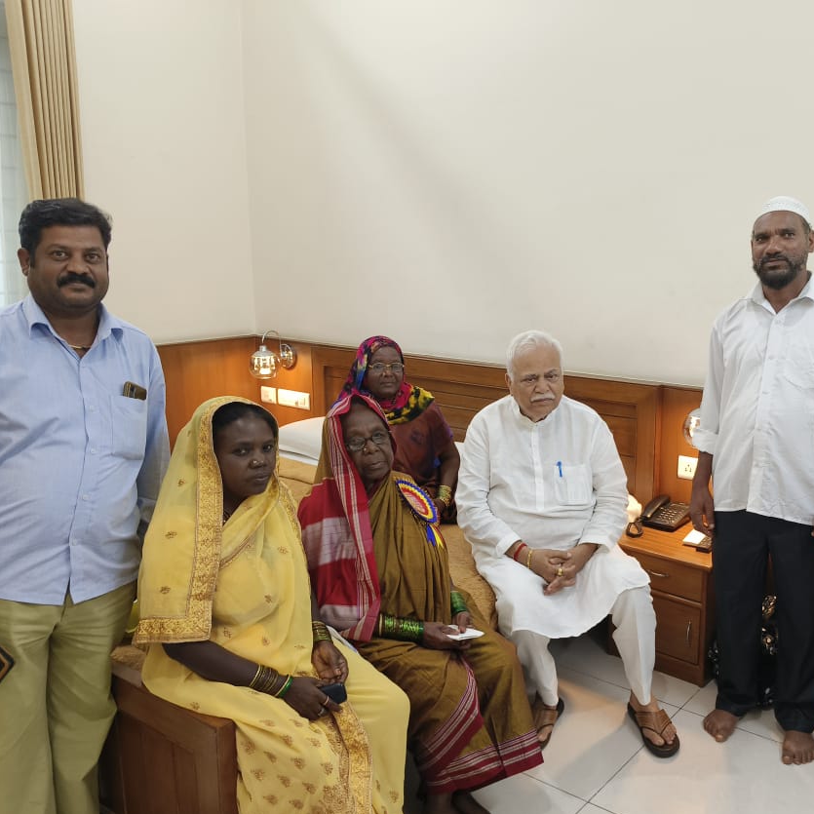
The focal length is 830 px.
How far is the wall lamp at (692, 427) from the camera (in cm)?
310.5
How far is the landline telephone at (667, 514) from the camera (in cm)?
326.4
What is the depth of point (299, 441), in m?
3.88
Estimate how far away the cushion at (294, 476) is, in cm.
357.0
